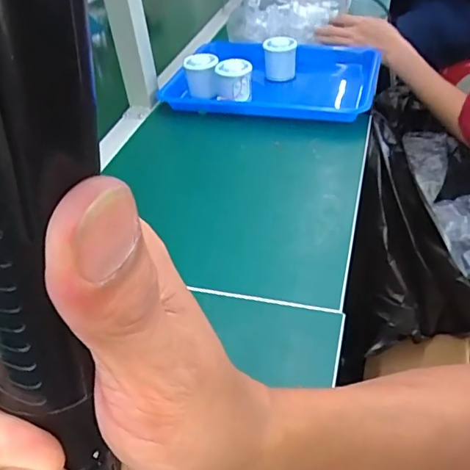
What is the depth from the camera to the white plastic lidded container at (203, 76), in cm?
80.5
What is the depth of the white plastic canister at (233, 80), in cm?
77.8
